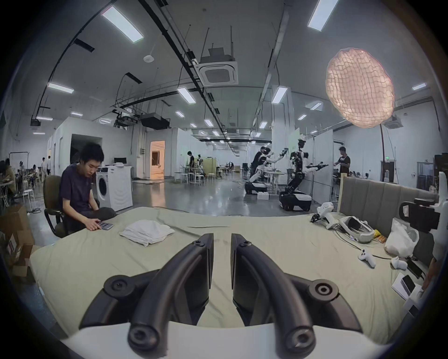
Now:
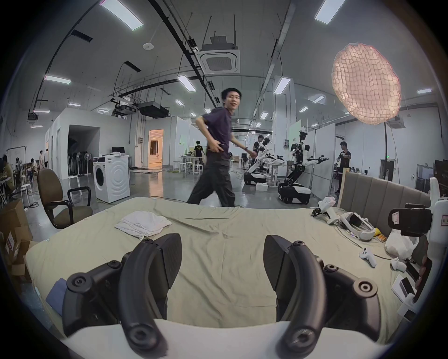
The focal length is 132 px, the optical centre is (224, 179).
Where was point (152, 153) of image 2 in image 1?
[153, 164]
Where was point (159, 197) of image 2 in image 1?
[161, 207]
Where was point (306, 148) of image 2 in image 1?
[305, 156]
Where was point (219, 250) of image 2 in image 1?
[220, 256]
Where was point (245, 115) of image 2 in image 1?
[245, 125]
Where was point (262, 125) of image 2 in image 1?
[261, 135]
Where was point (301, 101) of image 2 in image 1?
[299, 109]
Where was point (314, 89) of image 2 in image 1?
[311, 96]
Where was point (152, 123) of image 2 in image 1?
[153, 135]
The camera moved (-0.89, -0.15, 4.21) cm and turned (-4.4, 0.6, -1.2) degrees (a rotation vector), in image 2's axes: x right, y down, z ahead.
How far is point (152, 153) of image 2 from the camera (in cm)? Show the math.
Match in image 1: (153, 164)
Lens distortion: too large to triangulate
Estimated depth ≈ 680.6 cm
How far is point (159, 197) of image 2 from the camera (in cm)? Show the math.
Match in image 1: (161, 207)
Lens distortion: too large to triangulate
Estimated depth ≈ 253.7 cm
